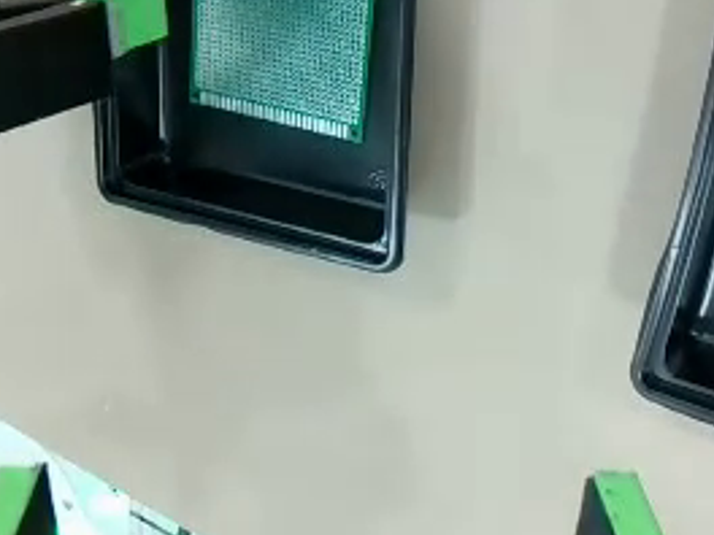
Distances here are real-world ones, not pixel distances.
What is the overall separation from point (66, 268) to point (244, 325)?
108mm

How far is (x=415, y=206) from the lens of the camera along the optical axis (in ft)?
1.152

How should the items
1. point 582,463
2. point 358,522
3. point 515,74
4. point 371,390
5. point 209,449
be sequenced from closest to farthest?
1. point 515,74
2. point 582,463
3. point 371,390
4. point 358,522
5. point 209,449

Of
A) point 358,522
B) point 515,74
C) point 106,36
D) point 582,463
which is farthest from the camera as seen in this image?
point 358,522

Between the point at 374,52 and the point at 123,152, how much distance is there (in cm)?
11.5

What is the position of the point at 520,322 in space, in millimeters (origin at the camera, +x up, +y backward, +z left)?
(-20, -345, -59)

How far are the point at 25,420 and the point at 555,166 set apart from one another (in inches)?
13.80

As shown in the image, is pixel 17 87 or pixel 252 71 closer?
pixel 17 87

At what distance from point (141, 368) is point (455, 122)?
0.695 ft

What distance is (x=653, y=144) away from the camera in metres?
0.298

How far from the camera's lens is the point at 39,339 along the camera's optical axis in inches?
19.40

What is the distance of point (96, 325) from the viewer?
1.521 ft

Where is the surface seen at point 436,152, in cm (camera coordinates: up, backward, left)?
(4.0, -33.9, -2.8)

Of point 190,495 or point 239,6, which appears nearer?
point 239,6

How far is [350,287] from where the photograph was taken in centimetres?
37.7

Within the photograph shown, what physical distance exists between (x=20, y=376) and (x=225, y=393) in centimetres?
15.1

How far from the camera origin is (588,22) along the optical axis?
29.5 centimetres

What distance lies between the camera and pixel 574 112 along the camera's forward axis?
0.308 meters

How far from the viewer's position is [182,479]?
0.470 metres

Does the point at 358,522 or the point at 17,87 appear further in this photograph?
the point at 358,522

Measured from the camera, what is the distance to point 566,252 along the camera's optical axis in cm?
32.6

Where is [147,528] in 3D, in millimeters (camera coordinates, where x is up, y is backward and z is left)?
(-203, -721, 160)

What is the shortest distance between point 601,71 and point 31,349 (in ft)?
1.118
